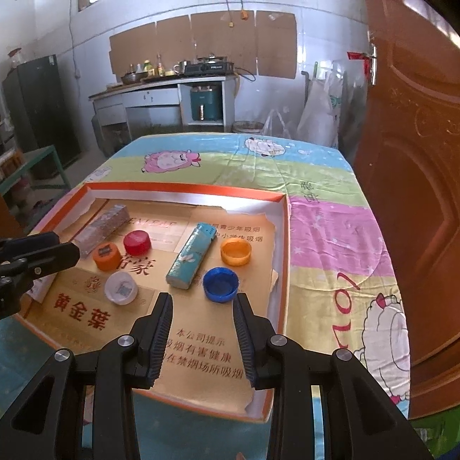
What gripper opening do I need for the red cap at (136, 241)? 2.9 cm
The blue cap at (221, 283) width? 3.1 cm
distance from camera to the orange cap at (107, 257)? 21.0 cm
